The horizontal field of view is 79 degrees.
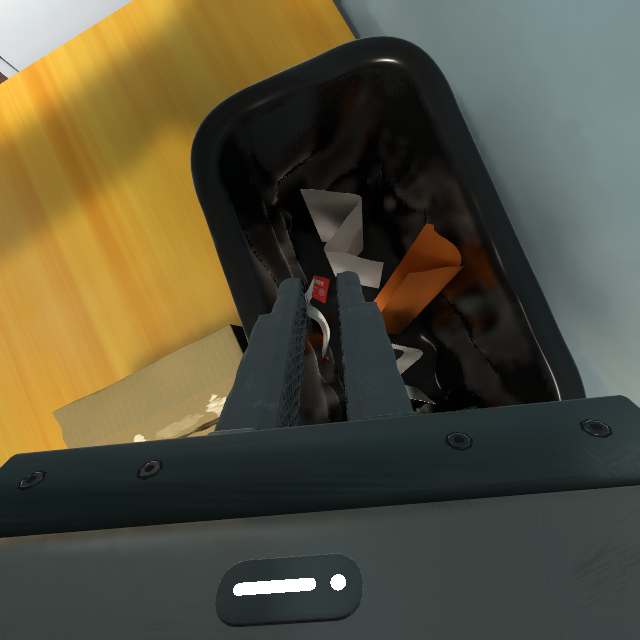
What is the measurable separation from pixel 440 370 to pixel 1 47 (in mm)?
698

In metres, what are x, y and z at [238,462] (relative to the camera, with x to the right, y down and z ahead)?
(-0.015, 0.027, 0.072)

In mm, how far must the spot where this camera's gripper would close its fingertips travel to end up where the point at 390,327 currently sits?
181

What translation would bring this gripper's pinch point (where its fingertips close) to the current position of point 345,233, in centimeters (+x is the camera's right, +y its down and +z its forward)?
(1.9, -5.5, 9.5)

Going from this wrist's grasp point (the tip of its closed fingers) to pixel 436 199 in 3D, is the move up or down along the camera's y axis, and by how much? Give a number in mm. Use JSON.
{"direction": "up", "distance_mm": 72}

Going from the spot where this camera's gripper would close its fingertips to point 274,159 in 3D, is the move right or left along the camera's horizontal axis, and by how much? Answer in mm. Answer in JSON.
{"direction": "left", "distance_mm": 35}

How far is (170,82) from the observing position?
45.5 centimetres

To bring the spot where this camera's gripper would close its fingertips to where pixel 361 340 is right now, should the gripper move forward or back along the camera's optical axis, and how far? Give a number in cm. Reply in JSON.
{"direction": "back", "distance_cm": 7.8}

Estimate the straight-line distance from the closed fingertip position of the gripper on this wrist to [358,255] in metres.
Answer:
0.21

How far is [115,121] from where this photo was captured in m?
0.46

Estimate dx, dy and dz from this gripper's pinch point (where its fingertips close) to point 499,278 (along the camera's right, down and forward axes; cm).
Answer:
(10.8, -1.2, 2.5)

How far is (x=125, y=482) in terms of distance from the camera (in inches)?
2.82

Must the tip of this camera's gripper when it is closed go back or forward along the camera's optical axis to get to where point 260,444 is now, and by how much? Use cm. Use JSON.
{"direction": "back", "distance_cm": 13.2}

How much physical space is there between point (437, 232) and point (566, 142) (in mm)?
99

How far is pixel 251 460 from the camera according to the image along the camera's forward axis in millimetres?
72

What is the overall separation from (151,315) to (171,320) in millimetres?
25

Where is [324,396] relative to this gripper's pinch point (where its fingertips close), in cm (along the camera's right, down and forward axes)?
(0.2, 6.8, 6.8)

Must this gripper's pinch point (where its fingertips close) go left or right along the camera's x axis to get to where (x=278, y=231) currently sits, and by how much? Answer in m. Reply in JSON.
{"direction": "left", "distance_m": 0.037}

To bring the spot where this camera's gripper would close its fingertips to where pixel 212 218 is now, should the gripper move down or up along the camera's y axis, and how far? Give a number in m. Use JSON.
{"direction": "up", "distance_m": 0.054}

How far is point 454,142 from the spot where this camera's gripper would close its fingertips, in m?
0.13
